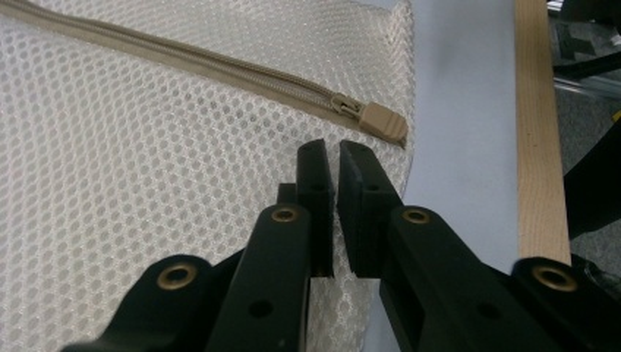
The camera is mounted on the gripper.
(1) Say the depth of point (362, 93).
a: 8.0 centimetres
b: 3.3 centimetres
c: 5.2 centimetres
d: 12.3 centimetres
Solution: d
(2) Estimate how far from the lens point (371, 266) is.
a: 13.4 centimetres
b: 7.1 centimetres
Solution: b
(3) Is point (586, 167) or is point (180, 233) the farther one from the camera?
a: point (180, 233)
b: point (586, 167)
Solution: b
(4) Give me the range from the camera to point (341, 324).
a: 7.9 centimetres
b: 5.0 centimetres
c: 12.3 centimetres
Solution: a
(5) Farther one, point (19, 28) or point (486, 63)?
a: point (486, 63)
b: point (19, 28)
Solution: a
